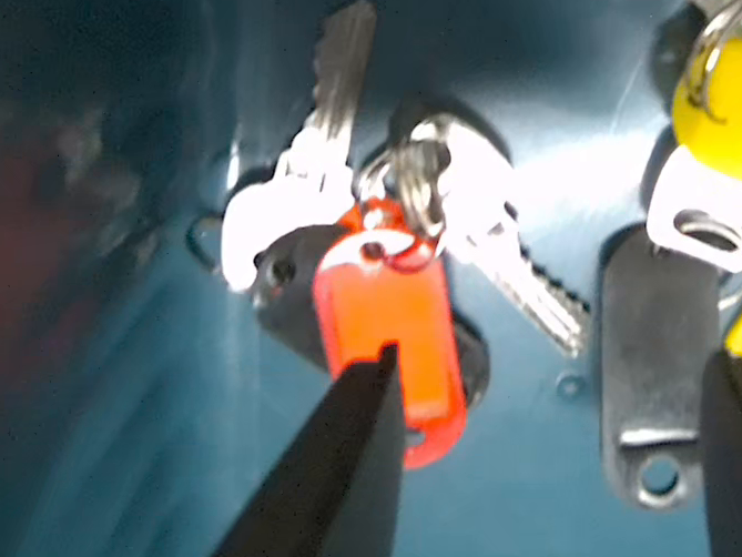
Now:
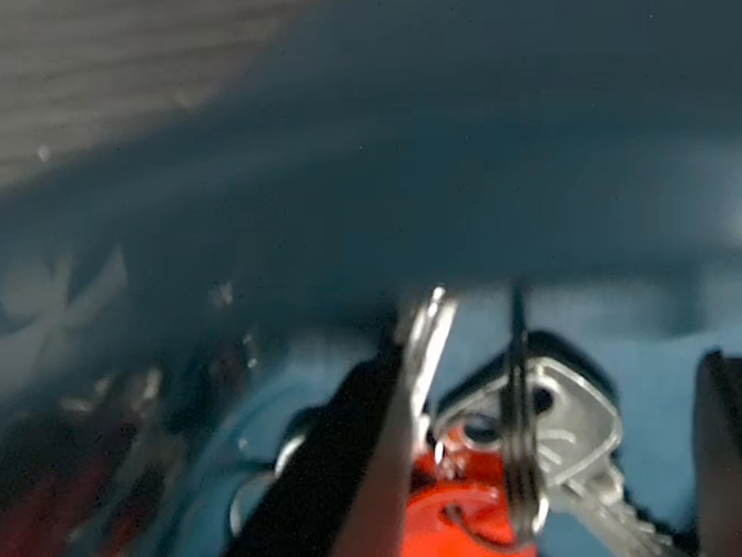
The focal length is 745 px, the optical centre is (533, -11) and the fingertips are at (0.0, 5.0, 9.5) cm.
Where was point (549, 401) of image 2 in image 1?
[447, 156]
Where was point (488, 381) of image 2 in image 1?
[399, 140]
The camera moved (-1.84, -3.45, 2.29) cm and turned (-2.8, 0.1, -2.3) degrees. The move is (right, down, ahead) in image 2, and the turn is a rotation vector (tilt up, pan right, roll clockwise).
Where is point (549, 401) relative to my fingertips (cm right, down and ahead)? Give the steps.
In image 1: (447, 156)
Lens distortion: small
Corrected for the turn = (447, 156) rotated by (2.8, -0.1, 2.3) degrees = (441, 115)
Shift in y = 115 − 401 = -286 px
Pixels from centre = 115 − (-11) = 126 px
Depth = (focal length × move down − pixels from centre × move ahead) ÷ shift = (745 × (-3.45) − 126 × 2.29) ÷ (-286) = (-2570.25 − 288.54) ÷ (-286) = -2858.79 ÷ (-286) = 10.0 cm
Right of the camera ≈ 0.2 cm
Down from the camera ≈ 5.2 cm
From the fingertips = (right, down, depth) − fingertips = (0.2, 5.2, 10.0) − (0.0, 5.0, 9.5) = (0.2, 0.2, 0.5) cm
Between the fingers? yes
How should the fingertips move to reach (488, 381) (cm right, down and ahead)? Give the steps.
In image 1: (399, 140)
Lens distortion: small
Corrected for the turn = (399, 140) rotated by (2.8, -0.1, 2.3) degrees = (394, 97)
Shift in y = 97 − 381 = -284 px
Pixels from centre = 97 − (-11) = 108 px
Depth = (focal length × move down − pixels from centre × move ahead) ÷ shift = (745 × (-3.45) − 108 × 2.29) ÷ (-284) = (-2570.25 − 247.32) ÷ (-284) = -2817.57 ÷ (-284) = 9.9 cm
Right of the camera ≈ -0.6 cm
Down from the camera ≈ 4.9 cm
From the fingertips = (right, down, depth) − fingertips = (-0.6, 4.9, 9.9) − (0.0, 5.0, 9.5) = (-0.6, -0.1, 0.4) cm
Between the fingers? yes
